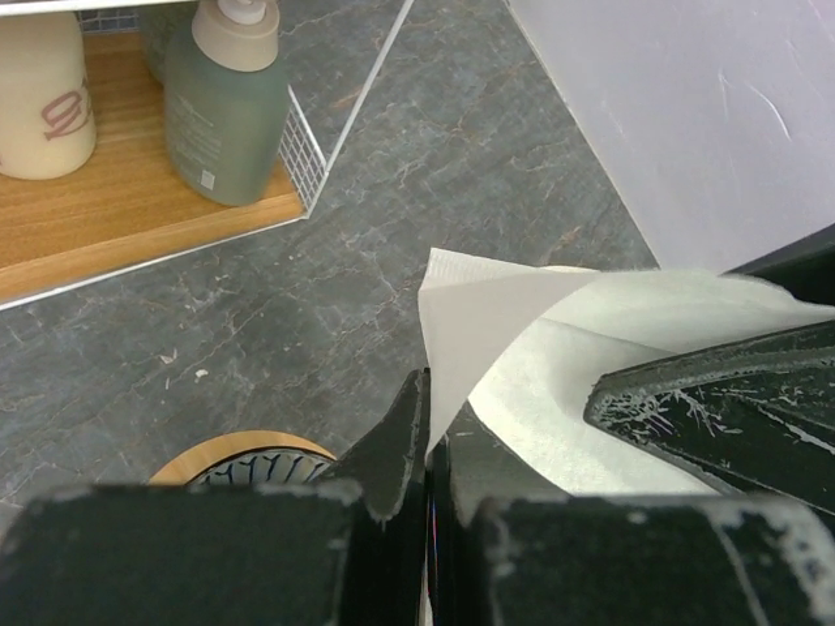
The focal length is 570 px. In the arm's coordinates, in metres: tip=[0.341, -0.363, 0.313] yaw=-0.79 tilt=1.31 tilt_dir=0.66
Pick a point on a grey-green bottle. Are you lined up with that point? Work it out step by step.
Grey-green bottle: at (225, 72)
Going straight down, the gripper lands at: (257, 491)
Offset right in the image ≈ -0.070 m
Offset up in the image ≈ 0.214 m
Image right, in the arm's axes = (cos(yaw), sin(yaw)) = (cos(-0.79), sin(-0.79)) = (0.704, -0.710)
Image up, in the arm's axes = (-sin(yaw), cos(yaw)) = (0.710, 0.704)
Move = offset right * image right + offset up * image up = -0.070 * (0.704, -0.710) + 0.214 * (0.710, 0.704) = (0.103, 0.200) m
Goal = tip + move = (0.341, -0.363) + (0.103, 0.200) = (0.444, -0.163) m
Length of the move = sqrt(0.103^2 + 0.200^2) = 0.225 m
Lined up (within 0.02 m)? 0.225 >= 0.02, so no
